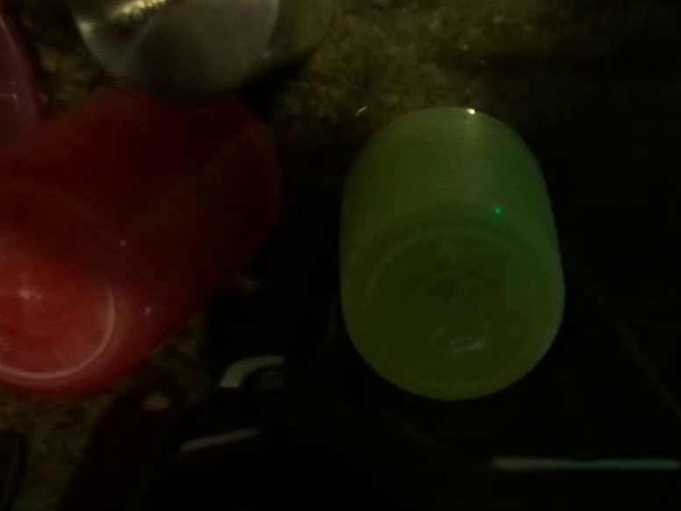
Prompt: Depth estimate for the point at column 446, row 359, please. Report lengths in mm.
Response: ~162 millimeters

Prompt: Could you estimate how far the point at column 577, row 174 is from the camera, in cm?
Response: ~22.6 centimeters

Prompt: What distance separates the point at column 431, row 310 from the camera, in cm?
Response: ~15.8 centimeters

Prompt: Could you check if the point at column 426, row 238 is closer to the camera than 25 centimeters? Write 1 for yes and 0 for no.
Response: 1

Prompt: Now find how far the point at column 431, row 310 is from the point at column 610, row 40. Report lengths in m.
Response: ~0.120 meters

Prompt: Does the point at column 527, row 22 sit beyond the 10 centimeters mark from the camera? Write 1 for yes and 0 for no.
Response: 1

